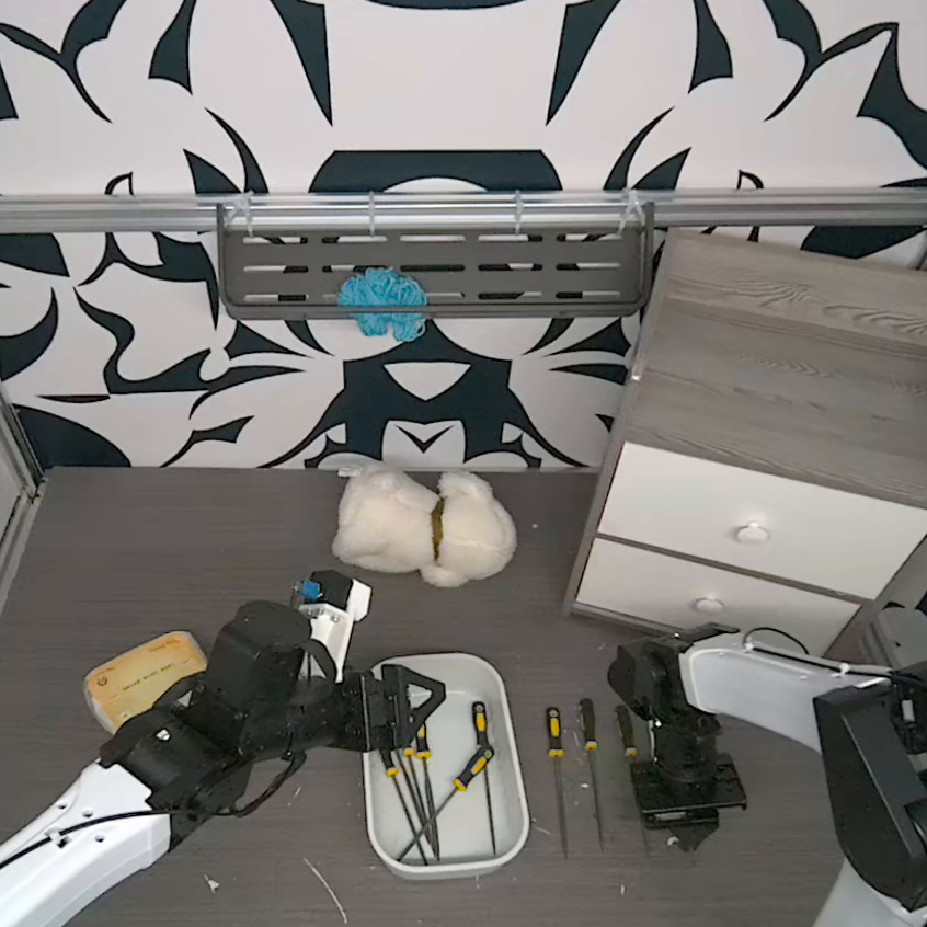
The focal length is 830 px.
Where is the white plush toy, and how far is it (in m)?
(455, 533), 1.050 m
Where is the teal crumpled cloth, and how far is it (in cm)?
(380, 300), 92.5 cm
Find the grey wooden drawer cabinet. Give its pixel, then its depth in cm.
(792, 437), 82.3 cm
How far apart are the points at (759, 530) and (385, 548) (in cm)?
42.9
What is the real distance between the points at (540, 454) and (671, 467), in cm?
44.0
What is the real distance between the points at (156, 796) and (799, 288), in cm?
84.0
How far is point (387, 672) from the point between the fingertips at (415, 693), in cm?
9.0
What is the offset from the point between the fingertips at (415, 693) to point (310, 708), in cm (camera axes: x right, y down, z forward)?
-8.5, -0.6, -11.1
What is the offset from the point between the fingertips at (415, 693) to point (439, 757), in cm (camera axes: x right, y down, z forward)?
3.3, 10.4, 18.7
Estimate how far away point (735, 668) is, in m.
0.649
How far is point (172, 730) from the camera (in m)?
0.569
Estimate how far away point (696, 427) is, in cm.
82.4
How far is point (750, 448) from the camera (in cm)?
81.3
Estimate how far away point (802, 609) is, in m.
0.914
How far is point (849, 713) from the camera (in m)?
0.512
